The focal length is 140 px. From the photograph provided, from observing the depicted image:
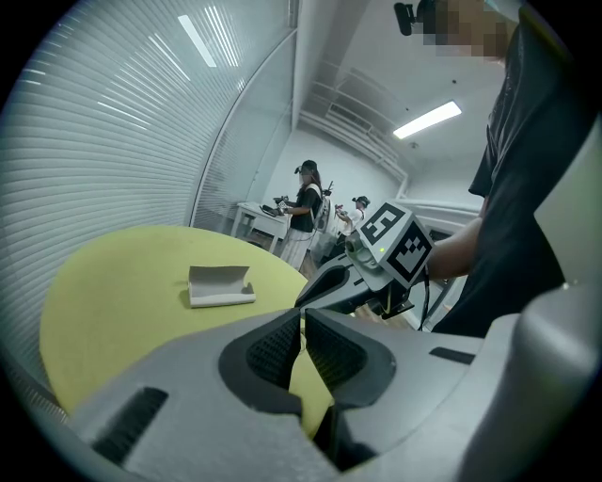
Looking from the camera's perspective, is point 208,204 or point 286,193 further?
point 286,193

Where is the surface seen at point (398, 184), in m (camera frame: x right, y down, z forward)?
(2.671, -1.495, 3.254)

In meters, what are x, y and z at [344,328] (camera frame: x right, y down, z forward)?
(0.026, 0.053, 0.073)

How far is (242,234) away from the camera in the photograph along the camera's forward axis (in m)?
2.345

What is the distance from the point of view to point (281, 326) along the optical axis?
3.07 inches

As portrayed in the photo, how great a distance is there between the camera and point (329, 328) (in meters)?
0.076

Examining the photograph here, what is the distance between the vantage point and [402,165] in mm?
2813

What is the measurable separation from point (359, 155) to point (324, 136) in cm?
99.0

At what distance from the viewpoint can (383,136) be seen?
8.203 ft

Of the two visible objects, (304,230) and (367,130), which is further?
(367,130)

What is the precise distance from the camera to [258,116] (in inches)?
41.84

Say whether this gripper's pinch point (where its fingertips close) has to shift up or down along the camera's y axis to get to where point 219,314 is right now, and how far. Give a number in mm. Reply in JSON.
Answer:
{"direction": "down", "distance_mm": 114}

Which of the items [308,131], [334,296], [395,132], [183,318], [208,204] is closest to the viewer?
[334,296]

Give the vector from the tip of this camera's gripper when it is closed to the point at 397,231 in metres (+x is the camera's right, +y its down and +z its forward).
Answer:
(0.091, -0.061, 0.017)

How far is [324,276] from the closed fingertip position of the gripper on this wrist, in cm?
10.7

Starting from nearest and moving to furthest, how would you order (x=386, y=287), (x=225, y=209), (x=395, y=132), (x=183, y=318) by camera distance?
(x=386, y=287), (x=183, y=318), (x=225, y=209), (x=395, y=132)

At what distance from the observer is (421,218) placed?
2515mm

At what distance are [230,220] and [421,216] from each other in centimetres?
364.3

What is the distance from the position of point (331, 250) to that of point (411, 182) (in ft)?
8.978

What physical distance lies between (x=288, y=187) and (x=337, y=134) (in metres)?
1.618

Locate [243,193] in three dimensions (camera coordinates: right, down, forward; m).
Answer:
(-0.736, -0.592, 1.718)

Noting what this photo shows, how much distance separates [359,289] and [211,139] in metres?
1.044

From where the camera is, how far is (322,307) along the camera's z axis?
0.527 feet

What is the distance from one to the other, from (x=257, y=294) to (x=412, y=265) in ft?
1.259

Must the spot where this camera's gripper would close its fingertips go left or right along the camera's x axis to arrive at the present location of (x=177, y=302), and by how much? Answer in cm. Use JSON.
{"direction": "left", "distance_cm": 27.1}

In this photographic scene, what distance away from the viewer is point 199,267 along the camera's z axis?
30.3cm

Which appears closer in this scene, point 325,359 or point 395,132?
point 325,359
